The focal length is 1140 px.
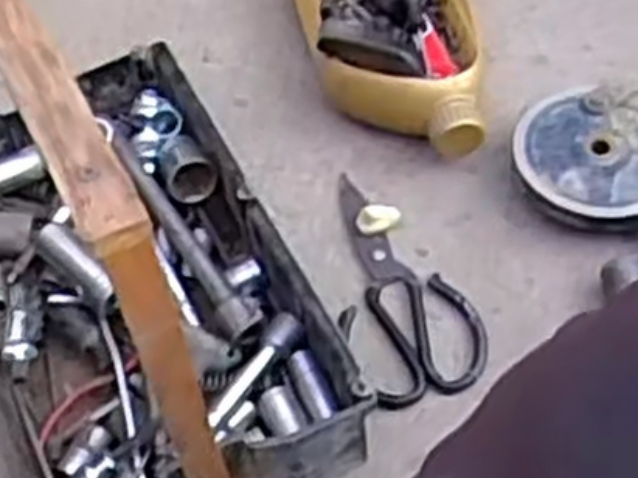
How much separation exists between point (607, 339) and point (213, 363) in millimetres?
516

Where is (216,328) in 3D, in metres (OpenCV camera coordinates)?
(-0.071, 0.061, 0.787)

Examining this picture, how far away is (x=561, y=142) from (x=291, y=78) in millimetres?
227

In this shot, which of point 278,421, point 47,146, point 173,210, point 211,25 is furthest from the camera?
point 211,25

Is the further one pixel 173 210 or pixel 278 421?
pixel 173 210

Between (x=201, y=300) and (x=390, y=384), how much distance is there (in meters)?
0.146

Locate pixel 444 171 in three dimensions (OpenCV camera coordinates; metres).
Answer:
(0.094, -0.051, 0.861)

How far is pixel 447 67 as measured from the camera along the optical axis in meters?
0.888

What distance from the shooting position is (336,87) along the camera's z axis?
0.867 metres

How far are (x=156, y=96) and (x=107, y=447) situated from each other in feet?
0.913

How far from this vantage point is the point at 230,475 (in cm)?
70.7

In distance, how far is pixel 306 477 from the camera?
2.413ft

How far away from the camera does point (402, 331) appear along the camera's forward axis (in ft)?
2.614

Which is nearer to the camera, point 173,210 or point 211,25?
point 173,210

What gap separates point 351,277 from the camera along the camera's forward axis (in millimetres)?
837

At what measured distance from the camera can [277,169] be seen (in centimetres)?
88.0

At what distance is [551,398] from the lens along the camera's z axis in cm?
26.6

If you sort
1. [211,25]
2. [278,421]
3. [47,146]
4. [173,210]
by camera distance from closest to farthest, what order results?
[47,146], [278,421], [173,210], [211,25]

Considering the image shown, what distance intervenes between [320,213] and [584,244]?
0.192 metres

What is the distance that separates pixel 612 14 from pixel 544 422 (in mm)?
713

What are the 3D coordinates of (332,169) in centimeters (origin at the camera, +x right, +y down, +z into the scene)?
(1.1, -5.3, 87.6)

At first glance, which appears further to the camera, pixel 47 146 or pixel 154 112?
pixel 154 112

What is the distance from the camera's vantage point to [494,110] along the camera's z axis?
0.903m
